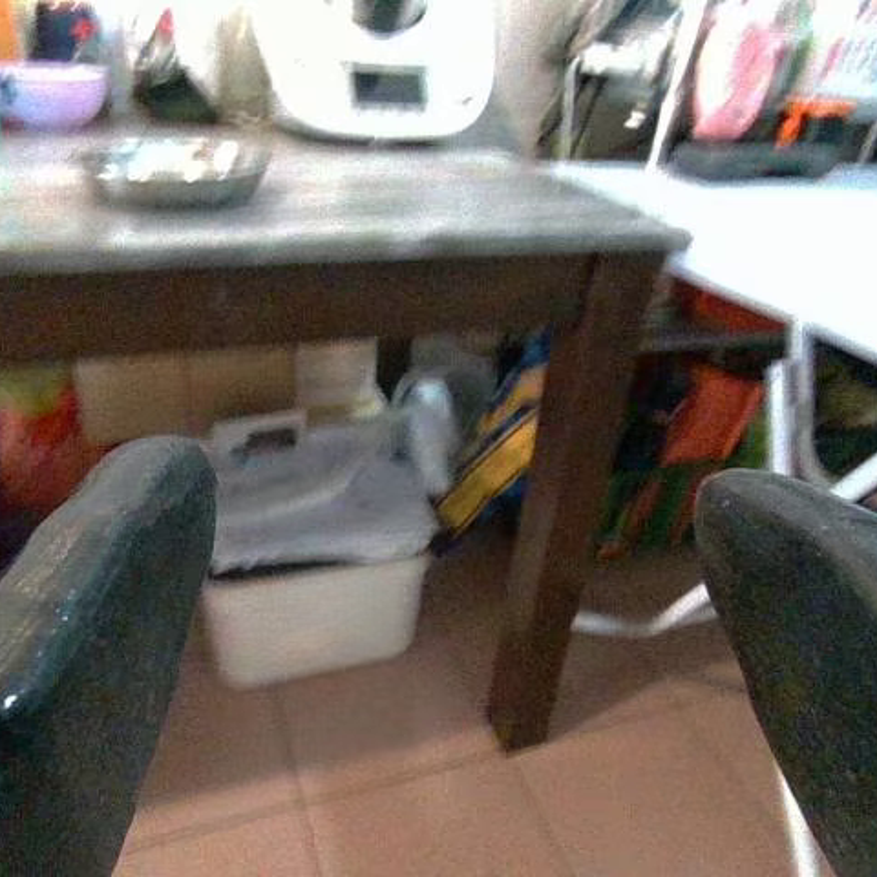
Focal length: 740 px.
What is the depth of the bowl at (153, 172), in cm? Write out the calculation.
Actual size ≈ 13.7 cm
Edge pixels: (86, 172), (264, 172)
Size in pixels = 264 − 86 = 178 px
Depth = focal length × actual size / size in pixels = 740 × 13.7 / 178 = 57.0 cm
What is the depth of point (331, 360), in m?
1.146
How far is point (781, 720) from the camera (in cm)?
8.2
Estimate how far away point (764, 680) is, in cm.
8.6
